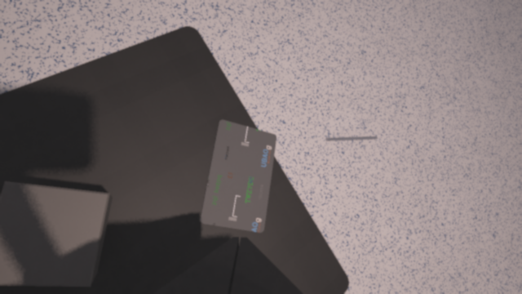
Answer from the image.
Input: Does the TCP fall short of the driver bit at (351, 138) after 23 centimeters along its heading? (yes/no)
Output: No.
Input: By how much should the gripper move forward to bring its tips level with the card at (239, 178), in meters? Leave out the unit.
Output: 0.098
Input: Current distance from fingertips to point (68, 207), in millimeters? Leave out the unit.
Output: 94
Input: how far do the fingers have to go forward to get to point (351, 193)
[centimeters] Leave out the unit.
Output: 13.8
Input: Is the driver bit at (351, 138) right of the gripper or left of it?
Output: right
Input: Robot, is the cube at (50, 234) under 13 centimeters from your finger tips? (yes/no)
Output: Yes.
